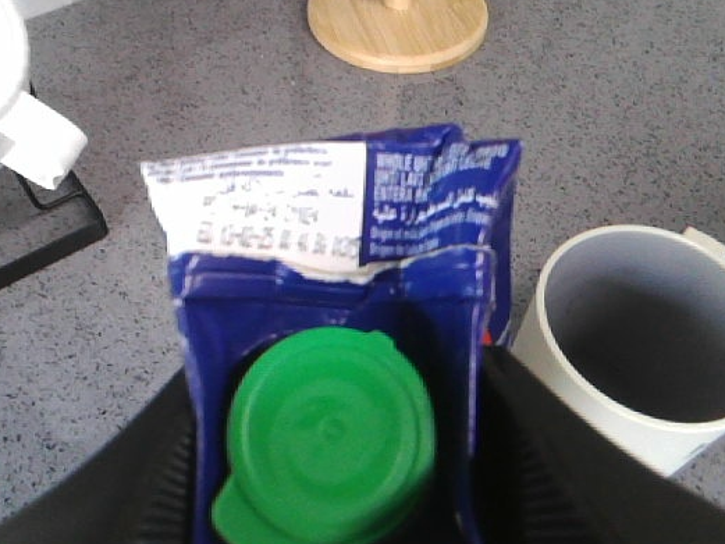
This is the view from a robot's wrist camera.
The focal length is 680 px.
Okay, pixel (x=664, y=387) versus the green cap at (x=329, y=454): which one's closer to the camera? green cap at (x=329, y=454)
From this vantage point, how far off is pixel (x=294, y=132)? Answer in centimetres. 43.1
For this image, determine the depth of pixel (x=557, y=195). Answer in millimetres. 402
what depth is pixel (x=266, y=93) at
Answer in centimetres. 45.2
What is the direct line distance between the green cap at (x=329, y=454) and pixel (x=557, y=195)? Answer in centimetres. 34.1
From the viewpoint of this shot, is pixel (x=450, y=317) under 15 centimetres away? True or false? true
